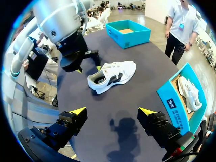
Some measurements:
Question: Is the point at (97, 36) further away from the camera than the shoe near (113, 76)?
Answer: Yes.

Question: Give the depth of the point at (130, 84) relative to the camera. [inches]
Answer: 15.8 in.

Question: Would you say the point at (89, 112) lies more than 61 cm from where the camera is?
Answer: No.

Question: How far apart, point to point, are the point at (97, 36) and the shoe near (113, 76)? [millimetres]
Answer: 668 mm.

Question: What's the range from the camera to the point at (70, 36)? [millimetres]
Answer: 129 mm.

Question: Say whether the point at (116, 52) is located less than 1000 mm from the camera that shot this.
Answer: Yes.

